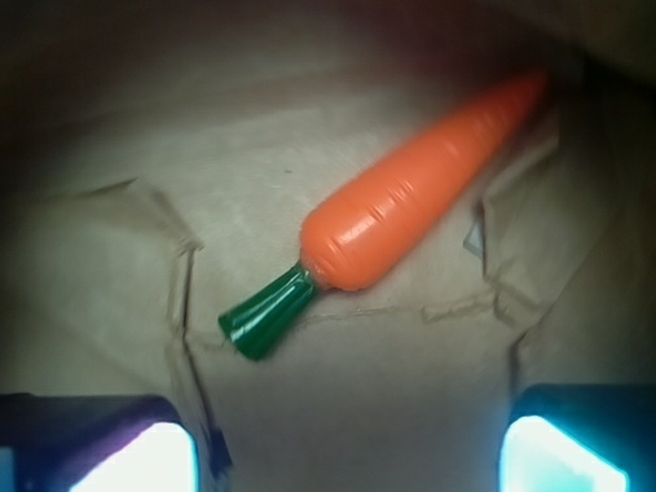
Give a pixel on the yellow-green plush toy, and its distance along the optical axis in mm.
The camera can't see the yellow-green plush toy from here.
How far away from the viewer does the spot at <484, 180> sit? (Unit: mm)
143 millimeters
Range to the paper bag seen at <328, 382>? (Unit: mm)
137 millimeters
